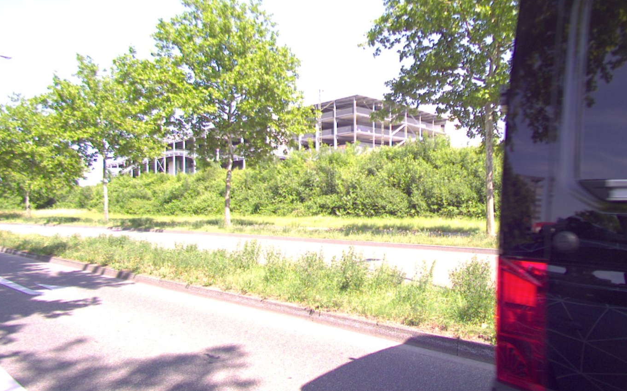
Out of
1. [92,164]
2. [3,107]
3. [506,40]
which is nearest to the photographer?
[506,40]

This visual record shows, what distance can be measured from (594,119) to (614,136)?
0.09 meters

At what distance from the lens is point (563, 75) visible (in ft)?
4.52

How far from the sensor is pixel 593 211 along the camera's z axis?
1.29 meters

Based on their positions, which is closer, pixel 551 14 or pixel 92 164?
pixel 551 14

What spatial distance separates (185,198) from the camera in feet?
169

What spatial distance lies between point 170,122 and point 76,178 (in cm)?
2531

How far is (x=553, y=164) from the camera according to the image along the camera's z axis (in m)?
1.40

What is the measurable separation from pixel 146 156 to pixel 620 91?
124 ft

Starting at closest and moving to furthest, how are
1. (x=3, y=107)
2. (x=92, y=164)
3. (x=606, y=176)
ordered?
(x=606, y=176)
(x=92, y=164)
(x=3, y=107)

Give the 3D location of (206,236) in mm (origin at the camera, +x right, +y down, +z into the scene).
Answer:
(-5057, 1897, 22518)

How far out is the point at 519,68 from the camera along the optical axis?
148 centimetres

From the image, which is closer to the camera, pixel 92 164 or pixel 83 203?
pixel 92 164

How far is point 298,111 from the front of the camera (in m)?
24.0

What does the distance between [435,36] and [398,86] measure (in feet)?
0.76

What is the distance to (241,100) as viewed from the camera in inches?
931

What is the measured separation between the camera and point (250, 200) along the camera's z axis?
4248 centimetres

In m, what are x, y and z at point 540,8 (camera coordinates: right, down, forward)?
(0.76, -0.61, 1.46)

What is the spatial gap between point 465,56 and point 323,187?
37270mm

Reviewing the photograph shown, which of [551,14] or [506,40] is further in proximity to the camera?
[506,40]

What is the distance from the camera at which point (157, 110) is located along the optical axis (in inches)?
1012

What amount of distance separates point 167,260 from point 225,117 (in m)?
19.2

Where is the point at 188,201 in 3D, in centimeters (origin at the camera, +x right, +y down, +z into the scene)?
(-1321, 64, 5060)
